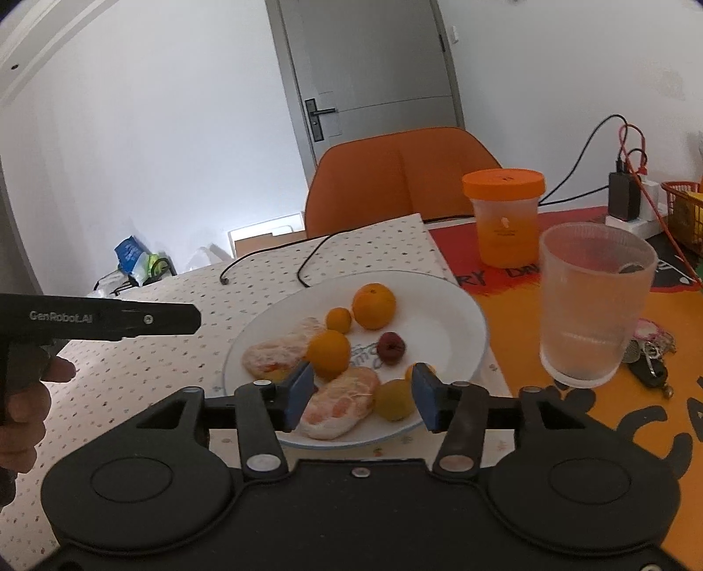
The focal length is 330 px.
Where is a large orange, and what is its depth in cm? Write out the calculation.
Position in the image: (374, 302)
Opposite edges: (374, 283), (374, 330)
Size in the image = 330 − 283 = 47 px
Actual size ≈ 4.0 cm
Distance from the camera = focal length × actual size / size in the image = 330 × 4.0 / 47 = 28.1 cm
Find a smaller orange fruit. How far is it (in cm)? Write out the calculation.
Position in the image: (328, 353)
Opposite edges: (317, 335), (342, 372)
Size in the image = √((342 − 317)² + (372 − 335)²) = 45 px
Actual size ≈ 3.3 cm
Distance from the camera = focal length × actual size / size in the image = 330 × 3.3 / 45 = 24.2 cm
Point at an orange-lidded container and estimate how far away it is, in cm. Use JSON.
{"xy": [504, 197], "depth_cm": 31.0}
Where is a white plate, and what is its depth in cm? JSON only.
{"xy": [443, 328], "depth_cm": 25.4}
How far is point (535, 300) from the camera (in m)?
0.293
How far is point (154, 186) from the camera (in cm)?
158.9
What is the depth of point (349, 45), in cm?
129.3
